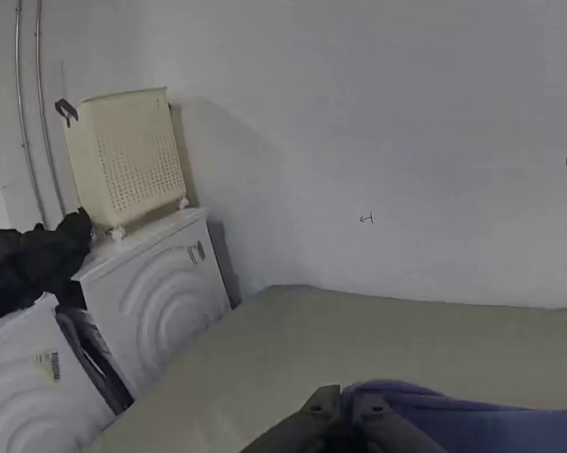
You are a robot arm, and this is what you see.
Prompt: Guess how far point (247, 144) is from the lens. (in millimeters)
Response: The camera is 1169 millimetres from point (247, 144).

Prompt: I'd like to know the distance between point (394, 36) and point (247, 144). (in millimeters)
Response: The distance is about 632 millimetres.

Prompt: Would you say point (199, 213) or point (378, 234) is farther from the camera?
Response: I think point (199, 213).

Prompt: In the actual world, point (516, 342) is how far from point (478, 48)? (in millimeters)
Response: About 823 millimetres.

